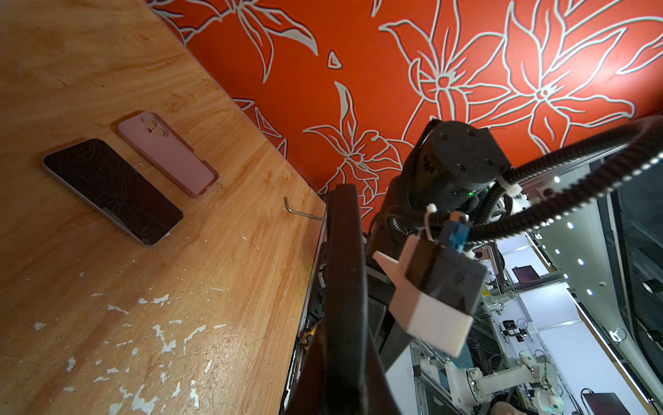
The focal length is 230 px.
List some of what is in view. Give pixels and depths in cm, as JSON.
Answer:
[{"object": "empty pink case", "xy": [168, 154], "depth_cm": 39.6}]

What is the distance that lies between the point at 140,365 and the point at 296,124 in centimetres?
59.6

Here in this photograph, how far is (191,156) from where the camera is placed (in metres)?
0.433

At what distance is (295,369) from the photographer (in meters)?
0.420

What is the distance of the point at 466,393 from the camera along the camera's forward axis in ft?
2.865

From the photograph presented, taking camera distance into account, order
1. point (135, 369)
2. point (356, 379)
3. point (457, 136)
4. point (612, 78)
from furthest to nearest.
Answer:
1. point (612, 78)
2. point (135, 369)
3. point (457, 136)
4. point (356, 379)

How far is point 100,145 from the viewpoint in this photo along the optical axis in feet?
1.044

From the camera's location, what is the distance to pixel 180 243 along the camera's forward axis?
1.168ft

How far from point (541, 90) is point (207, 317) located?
0.851 m

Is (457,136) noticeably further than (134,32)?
No

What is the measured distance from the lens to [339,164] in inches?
30.15

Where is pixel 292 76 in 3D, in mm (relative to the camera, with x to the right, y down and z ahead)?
(-121, -311, 629)

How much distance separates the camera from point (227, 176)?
0.482m

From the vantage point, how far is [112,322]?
26.2cm

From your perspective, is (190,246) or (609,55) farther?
(609,55)

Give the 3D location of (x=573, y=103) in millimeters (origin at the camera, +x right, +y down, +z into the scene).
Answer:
(600, -228, 589)

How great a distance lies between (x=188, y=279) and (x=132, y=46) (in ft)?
1.376

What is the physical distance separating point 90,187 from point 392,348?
0.391 m
